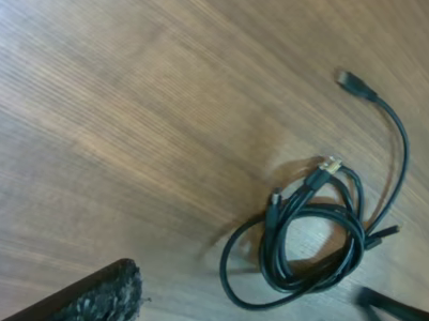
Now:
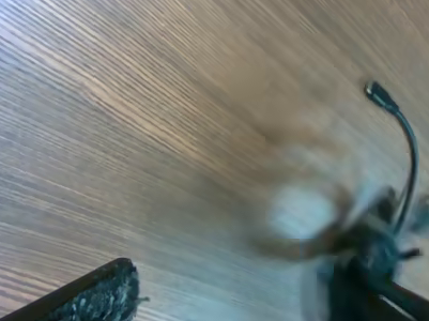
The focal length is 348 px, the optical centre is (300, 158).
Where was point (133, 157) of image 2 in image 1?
[125, 205]
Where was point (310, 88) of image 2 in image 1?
[291, 127]
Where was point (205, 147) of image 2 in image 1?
[194, 190]
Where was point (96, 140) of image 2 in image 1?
[89, 192]
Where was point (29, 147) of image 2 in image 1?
[24, 203]
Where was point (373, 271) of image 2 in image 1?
moved
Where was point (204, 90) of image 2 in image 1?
[191, 137]
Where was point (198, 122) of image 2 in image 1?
[186, 167]
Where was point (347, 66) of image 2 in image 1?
[323, 105]
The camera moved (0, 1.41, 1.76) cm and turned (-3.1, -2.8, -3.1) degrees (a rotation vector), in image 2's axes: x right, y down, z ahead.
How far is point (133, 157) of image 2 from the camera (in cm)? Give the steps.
Match in image 1: (125, 205)
Lens distortion: small
With the camera's turn undone = (125, 205) rotated by (3.1, 2.8, 3.1) degrees = (145, 176)
Parallax in y = 176 − 157 = 19 px
Pixels from centre = 176 − 158 = 18 px
Depth = (focal length × move down − pixels from centre × move ahead) / parallax = (348 × 1.41 − 18 × 1.76) / 19 = (490.68 − 31.68) / 19 = 459 / 19 = 24.2 cm
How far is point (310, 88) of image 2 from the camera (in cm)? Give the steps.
Match in image 1: (291, 127)
Lens distortion: small
With the camera's turn undone = (291, 127) rotated by (3.1, 2.8, 3.1) degrees = (310, 108)
Parallax in y = 108 − 88 = 20 px
Pixels from centre = 108 − 158 = -50 px
Depth = (focal length × move down − pixels from centre × move ahead) / parallax = (348 × 1.41 − (-50) × 1.76) / 20 = (490.68 − (-88)) / 20 = 578.68 / 20 = 28.9 cm
